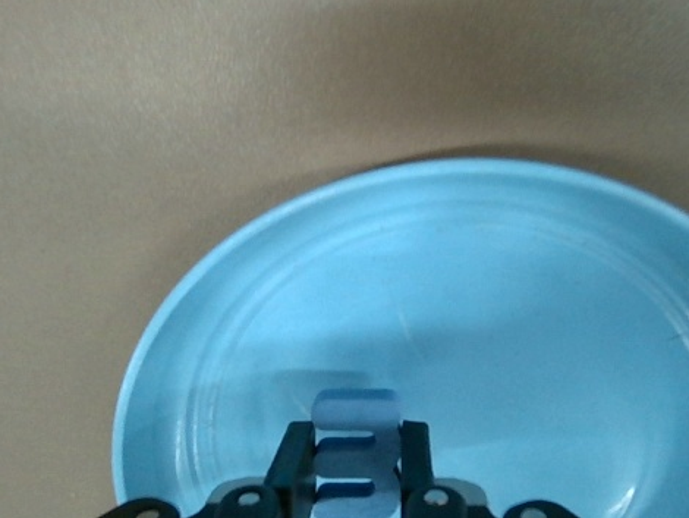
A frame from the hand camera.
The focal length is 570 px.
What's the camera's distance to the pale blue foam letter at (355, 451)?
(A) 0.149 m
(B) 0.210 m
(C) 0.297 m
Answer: A
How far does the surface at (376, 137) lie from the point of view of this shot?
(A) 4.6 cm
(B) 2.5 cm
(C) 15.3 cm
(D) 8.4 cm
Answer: C
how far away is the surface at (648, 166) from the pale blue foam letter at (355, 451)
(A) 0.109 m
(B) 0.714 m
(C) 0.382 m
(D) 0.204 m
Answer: A
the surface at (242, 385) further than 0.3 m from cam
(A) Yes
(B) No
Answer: B
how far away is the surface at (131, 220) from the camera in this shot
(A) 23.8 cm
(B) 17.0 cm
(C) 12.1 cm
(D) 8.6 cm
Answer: B
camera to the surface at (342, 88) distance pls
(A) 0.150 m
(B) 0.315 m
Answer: A
